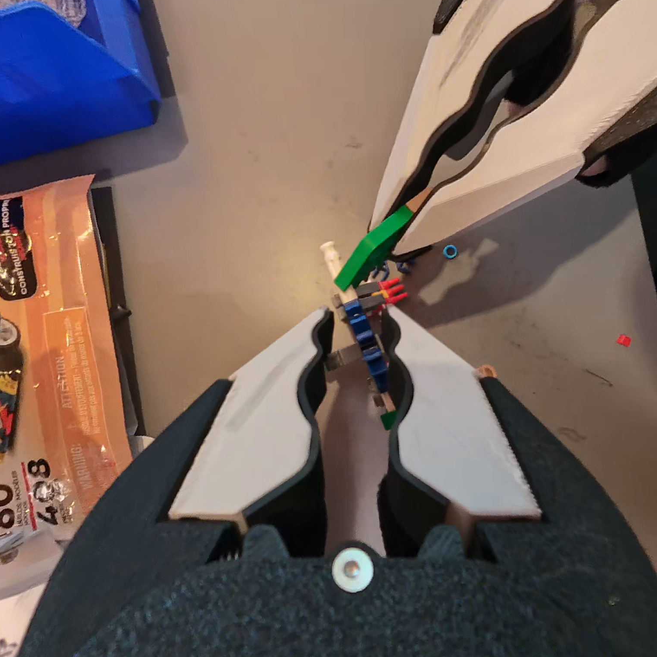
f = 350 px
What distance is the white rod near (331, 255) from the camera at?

0.141 m

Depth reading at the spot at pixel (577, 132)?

0.097 m

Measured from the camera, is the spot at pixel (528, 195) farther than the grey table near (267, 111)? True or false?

False

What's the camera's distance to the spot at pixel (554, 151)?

0.100 m

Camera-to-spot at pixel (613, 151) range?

0.106 m

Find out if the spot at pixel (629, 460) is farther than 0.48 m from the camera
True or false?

False

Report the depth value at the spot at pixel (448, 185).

0.113 m

